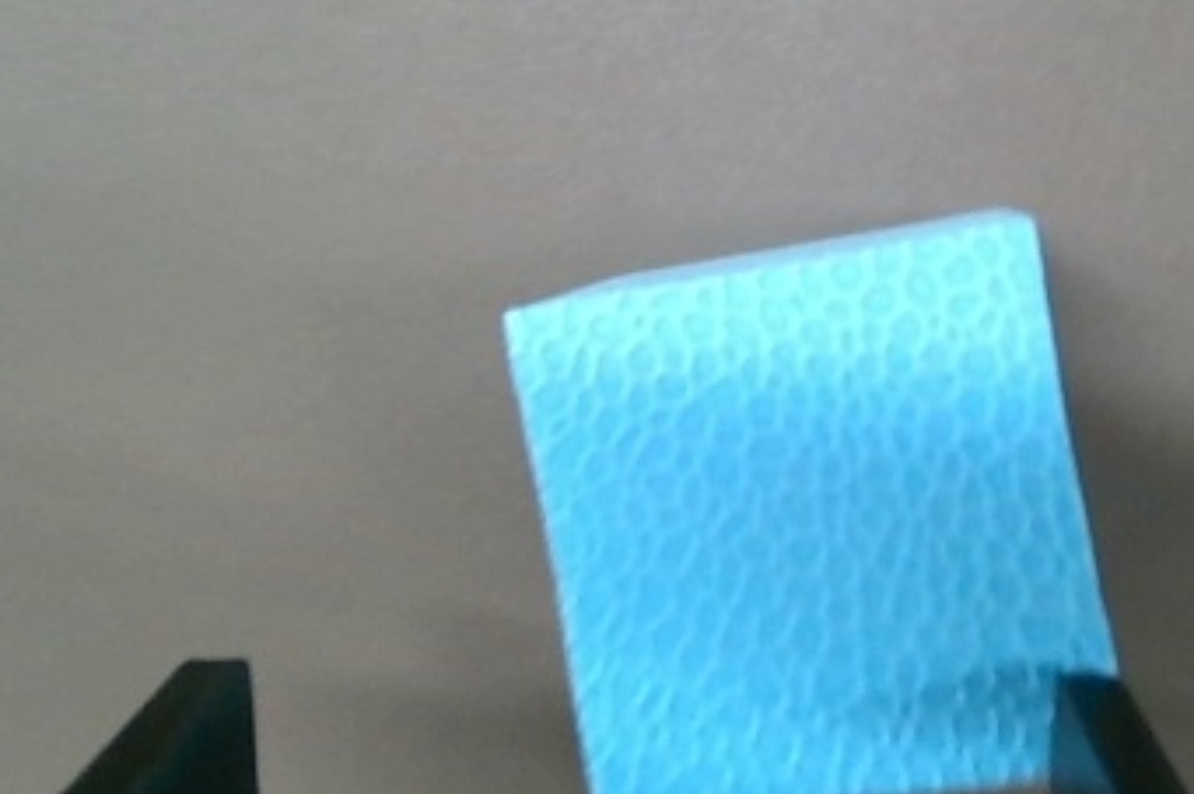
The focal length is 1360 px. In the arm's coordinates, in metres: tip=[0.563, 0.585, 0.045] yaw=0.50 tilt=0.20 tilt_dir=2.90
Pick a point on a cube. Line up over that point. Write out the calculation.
Cube: at (817, 533)
Spot straight below the gripper: (673, 684)
Error right in the picture ≈ 0.018 m
Error up in the picture ≈ 0.019 m
Picture right, in the arm's axes = (cos(yaw), sin(yaw)) = (cos(0.50), sin(0.50)) = (0.878, 0.479)
Picture up, in the arm's axes = (-sin(yaw), cos(yaw)) = (-0.479, 0.878)
Move = error right * picture right + error up * picture up = 0.018 * (0.878, 0.479) + 0.019 * (-0.479, 0.878) = (0.007, 0.025) m
Goal = tip + move = (0.563, 0.585) + (0.007, 0.025) = (0.570, 0.610) m
Distance to move = sqrt(0.007^2 + 0.025^2) = 0.026 m
Lined up before the move (within 0.02 m)? 0.026 >= 0.02, so no
